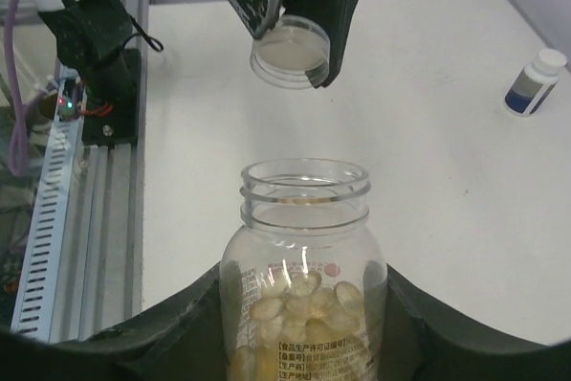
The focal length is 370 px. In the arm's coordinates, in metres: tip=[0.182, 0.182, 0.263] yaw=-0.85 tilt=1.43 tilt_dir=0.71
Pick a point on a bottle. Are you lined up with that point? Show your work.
Bottle: pixel (304, 267)
Where the gripper would land if it went straight down: (303, 266)
Offset right in the image ≈ -0.002 m
Offset up in the image ≈ -0.025 m
Image right, in the arm's axes = (cos(yaw), sin(yaw)) = (cos(-0.85), sin(-0.85)) = (0.660, -0.751)
Image up, in the arm's axes = (-sin(yaw), cos(yaw)) = (0.751, 0.660)
Move = offset right × image right + offset up × image up = -0.002 × (0.660, -0.751) + (-0.025) × (0.751, 0.660) = (-0.020, -0.015) m
Target = tip + move = (0.182, 0.182) + (-0.020, -0.015) = (0.162, 0.167) m
Length of the move = √((-0.020)² + (-0.015)²) = 0.025 m
Lined up (within 0.02 m)? 0.025 ≥ 0.02, so no
